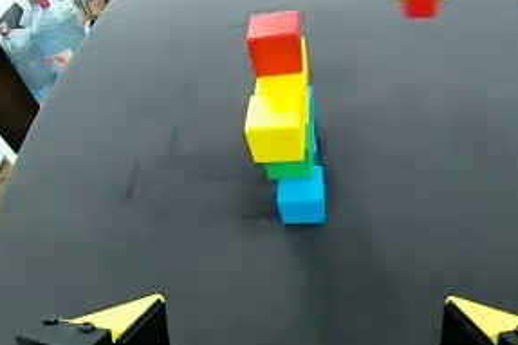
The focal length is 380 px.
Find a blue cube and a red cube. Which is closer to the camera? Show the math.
Blue cube: pixel (298, 195), depth ≈ 24.9 cm
Red cube: pixel (275, 33), depth ≈ 21.4 cm
Depths: 21.4 < 24.9
Closer to the camera: red cube
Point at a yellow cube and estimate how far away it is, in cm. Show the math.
Position in the image: (275, 132)
Edges: (244, 128), (305, 126)
Apparent span = √((305 - 244)² + (128 - 126)²) = 61 px
True span ≈ 3.4 cm
Depth = focal length · true span / apparent span = 380 · 3.4 / 61 = 21.2 cm
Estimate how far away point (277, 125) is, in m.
0.21
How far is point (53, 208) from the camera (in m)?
0.30
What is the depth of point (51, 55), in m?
1.69
